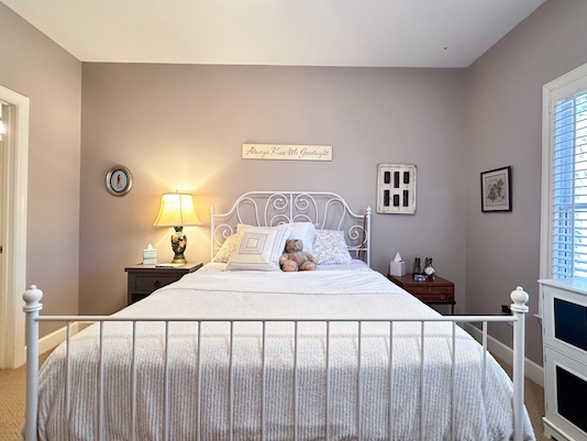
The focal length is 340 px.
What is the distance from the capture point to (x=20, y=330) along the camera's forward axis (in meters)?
2.77

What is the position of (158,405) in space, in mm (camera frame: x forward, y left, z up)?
(1212, 480, -661)

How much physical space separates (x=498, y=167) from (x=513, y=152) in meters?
0.21

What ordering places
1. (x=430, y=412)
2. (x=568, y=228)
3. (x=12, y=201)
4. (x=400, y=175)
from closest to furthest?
(x=430, y=412) < (x=568, y=228) < (x=12, y=201) < (x=400, y=175)

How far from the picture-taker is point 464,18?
8.48 ft

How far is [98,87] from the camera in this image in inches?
137

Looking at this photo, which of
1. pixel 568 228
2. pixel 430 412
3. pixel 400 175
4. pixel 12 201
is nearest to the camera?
pixel 430 412

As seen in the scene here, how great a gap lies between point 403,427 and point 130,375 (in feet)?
3.30

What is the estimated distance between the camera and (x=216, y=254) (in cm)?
339

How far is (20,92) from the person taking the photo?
2.77 metres

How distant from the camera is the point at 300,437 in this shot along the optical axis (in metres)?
1.19

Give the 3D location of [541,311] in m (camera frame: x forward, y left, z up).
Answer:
(2.05, -1.55, -0.57)

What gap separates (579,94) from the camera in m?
2.07

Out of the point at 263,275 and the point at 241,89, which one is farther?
the point at 241,89

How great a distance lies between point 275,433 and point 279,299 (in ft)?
2.18

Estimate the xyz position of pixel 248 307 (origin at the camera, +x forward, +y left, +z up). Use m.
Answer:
(1.64, 0.21, -0.42)

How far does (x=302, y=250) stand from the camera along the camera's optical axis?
2.86 m

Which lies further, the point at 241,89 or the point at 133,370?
the point at 241,89

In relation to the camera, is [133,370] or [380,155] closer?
[133,370]

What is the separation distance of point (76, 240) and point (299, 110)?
2586 millimetres

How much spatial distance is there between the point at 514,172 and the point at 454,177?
73cm

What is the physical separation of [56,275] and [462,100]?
427 cm

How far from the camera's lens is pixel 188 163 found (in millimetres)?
3461
